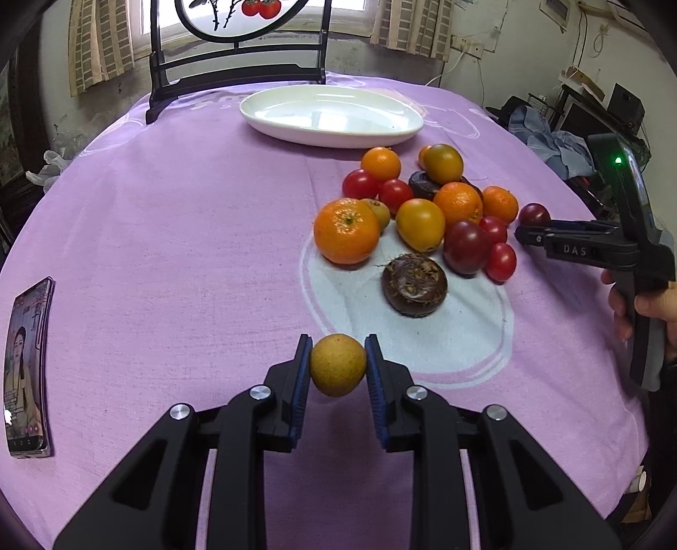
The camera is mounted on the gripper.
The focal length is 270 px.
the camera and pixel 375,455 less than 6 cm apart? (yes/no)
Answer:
no
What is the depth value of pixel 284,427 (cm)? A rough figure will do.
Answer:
around 6 cm
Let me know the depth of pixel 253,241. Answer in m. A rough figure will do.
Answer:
around 0.18 m
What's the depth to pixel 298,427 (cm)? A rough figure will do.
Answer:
around 7 cm
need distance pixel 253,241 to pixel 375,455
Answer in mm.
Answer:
around 158 mm
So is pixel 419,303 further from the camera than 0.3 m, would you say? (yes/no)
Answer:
no
